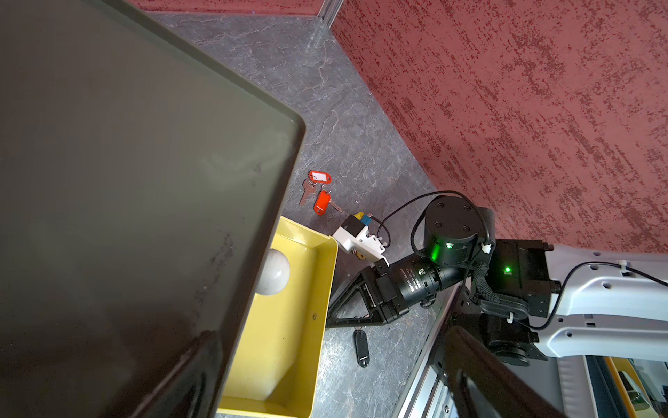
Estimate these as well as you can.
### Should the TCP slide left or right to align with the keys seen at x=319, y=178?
left

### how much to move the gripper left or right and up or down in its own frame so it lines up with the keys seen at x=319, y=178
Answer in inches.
left by 0.8 and down by 2.6

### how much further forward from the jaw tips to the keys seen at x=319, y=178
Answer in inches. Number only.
13.9

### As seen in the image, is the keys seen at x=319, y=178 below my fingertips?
no

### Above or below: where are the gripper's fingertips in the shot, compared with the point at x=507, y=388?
above

